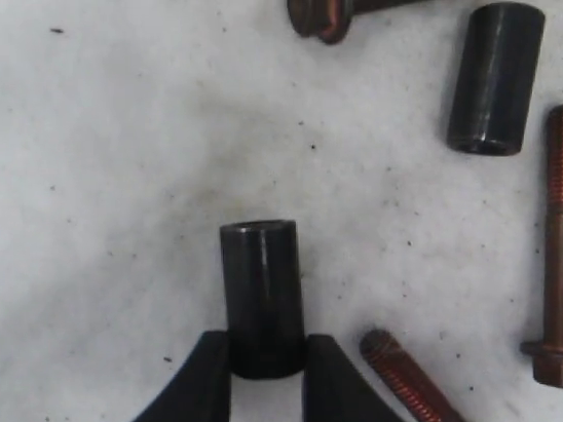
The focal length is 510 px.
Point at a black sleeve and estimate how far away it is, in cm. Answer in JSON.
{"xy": [262, 288], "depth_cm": 10.9}
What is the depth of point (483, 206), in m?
0.138
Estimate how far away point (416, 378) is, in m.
0.129
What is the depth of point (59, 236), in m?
0.120
